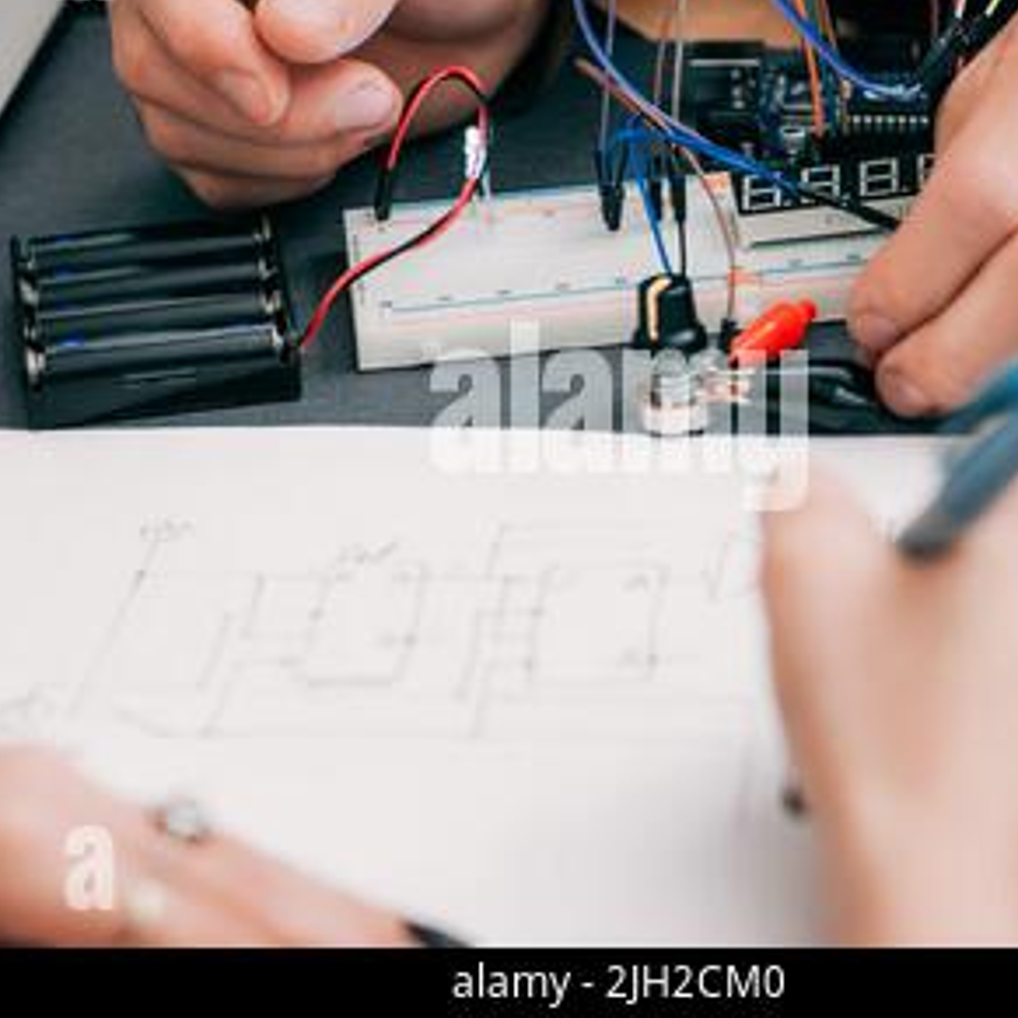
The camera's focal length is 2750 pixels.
If you measured from the camera, would the blue pen located at (995, 453) or the wire bundle located at (390, 183) be closer?
A) the wire bundle
B) the blue pen
B
How far does the surface at (841, 197) lie from the point of view of this shot?
A) 41 cm
B) 71 cm
B
If I'm looking through this camera, how far away is the surface at (683, 547)?
A) 63 cm
B) 125 cm
C) 32 cm
A
